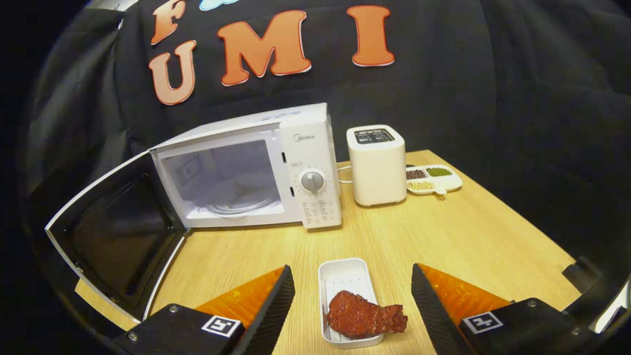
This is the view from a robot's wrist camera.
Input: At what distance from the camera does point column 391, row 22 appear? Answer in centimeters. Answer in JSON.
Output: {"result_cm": 63.6}
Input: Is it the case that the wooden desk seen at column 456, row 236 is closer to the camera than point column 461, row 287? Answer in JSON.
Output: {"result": false}
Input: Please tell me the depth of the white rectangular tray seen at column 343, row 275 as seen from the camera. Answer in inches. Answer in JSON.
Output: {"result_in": 12.2}
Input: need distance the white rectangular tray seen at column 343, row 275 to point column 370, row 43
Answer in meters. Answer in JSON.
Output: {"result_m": 0.828}
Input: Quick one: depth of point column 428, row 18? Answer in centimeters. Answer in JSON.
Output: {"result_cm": 59.9}
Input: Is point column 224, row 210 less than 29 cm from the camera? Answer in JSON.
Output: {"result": false}
